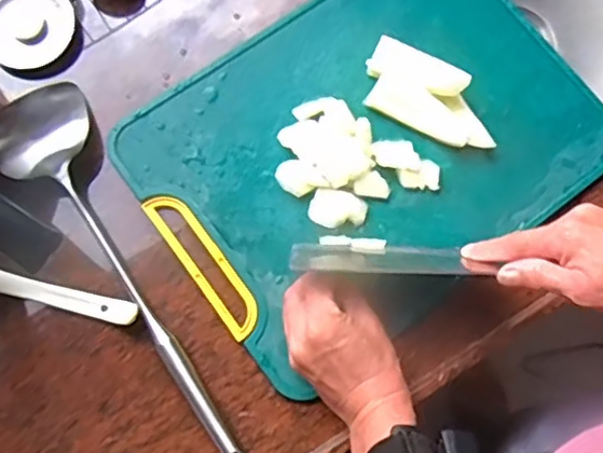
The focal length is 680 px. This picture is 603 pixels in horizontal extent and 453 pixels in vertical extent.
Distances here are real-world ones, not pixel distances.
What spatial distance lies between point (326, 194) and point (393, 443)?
0.223 meters

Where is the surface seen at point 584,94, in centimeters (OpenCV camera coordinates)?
(26.6, -12.4, 63.7)

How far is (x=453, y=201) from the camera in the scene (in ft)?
1.999

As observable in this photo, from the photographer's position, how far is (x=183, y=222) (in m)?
0.599

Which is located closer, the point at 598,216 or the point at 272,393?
the point at 598,216

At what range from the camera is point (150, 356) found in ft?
1.892

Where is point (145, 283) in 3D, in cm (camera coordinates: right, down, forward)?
(-13.4, 4.8, 58.8)

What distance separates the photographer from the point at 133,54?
63.7cm

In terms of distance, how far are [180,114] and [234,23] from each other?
0.108 m

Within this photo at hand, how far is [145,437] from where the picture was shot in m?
0.559

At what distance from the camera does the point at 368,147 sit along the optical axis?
2.021ft

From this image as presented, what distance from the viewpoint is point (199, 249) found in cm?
59.4

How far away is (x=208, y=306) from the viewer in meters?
0.586

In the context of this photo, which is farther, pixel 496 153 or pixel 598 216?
pixel 496 153

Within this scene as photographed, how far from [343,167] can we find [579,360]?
13.51 inches

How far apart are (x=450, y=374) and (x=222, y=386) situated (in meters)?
0.192

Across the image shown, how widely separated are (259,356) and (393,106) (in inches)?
9.96

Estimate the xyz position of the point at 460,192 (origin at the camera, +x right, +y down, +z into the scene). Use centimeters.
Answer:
(14.2, -3.1, 61.1)

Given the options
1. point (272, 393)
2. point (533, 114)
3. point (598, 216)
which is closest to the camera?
point (598, 216)

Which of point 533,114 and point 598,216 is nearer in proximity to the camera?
point 598,216

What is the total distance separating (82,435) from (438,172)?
375 millimetres

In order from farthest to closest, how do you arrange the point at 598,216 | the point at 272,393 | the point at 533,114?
the point at 533,114
the point at 272,393
the point at 598,216

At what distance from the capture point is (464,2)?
25.74 inches
